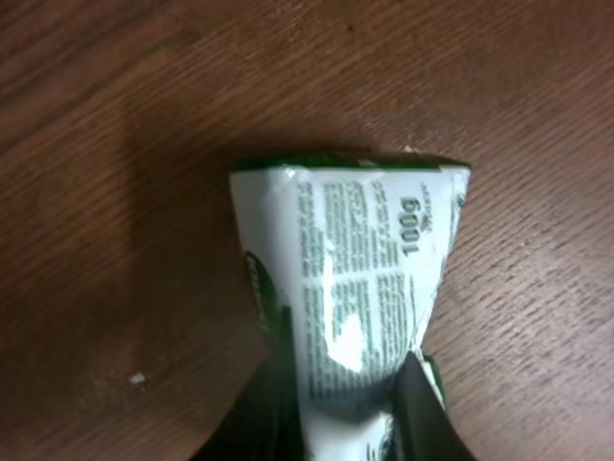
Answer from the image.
**Say which is more distant from the camera: the spot at pixel (104, 62) or the spot at pixel (534, 309).**
spot at pixel (534, 309)

**Please tell me the depth of the spot at pixel (64, 295) as seen from the camera. [cm]**
11.2

**Based on this photo, what's the distance between the spot at pixel (138, 196) and the spot at pixel (409, 35) in cm?**
9.1

**Distance of the spot at pixel (409, 35) from the lens in cm?**
12.1

**What's the z-distance of the spot at pixel (138, 196) from the camera in cm?**
11.4

**Measure the straight-line distance from the spot at pixel (104, 62) to the spot at pixel (105, 228). [cm]**
4.4

